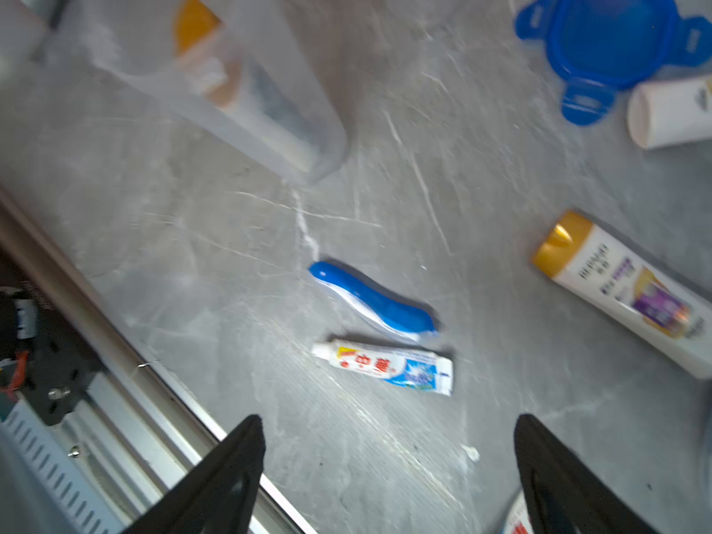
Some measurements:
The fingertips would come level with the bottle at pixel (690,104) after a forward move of 0.144 metres.
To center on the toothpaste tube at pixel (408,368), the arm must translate right.
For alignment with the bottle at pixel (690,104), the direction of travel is right.
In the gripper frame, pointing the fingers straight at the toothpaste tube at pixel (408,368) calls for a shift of 0.013 metres right and 0.075 metres down.
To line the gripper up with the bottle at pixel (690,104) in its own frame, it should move 0.185 metres right and 0.085 metres up.
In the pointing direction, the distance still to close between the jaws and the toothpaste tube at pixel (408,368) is 0.100 metres.
